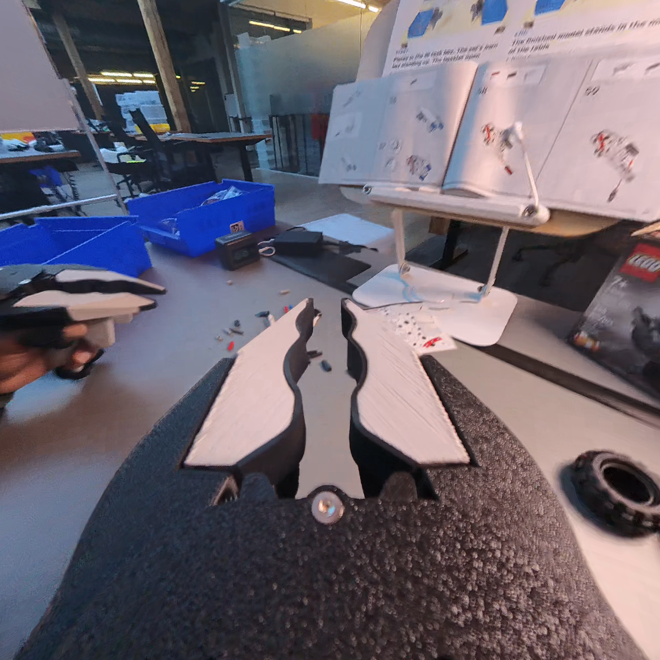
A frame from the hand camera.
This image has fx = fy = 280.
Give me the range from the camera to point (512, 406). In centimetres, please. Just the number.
28.9
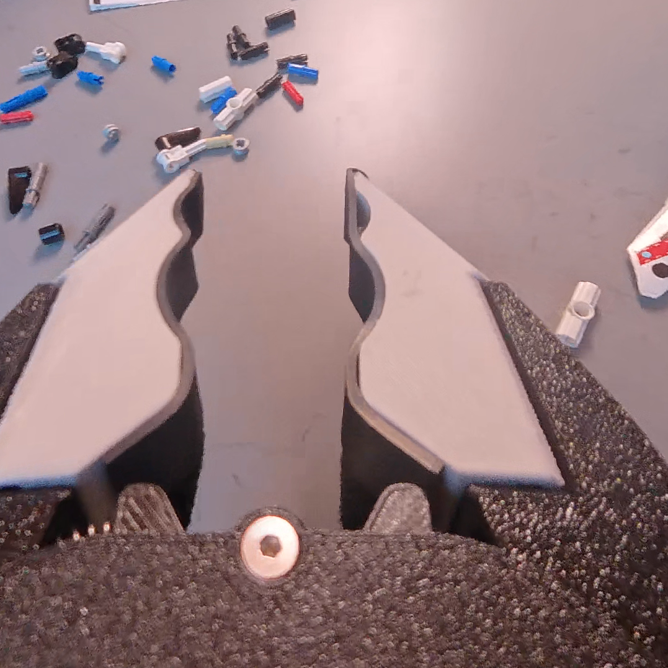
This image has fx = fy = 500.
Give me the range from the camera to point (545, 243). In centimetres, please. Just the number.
20.2
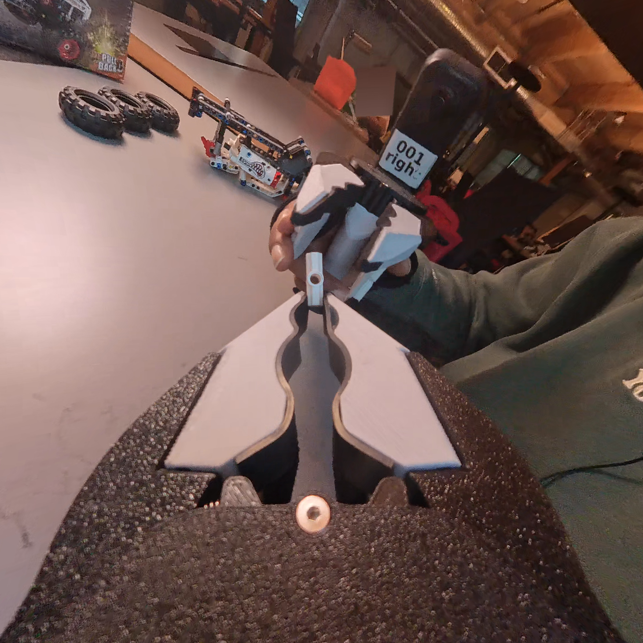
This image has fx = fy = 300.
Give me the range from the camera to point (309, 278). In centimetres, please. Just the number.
13.5
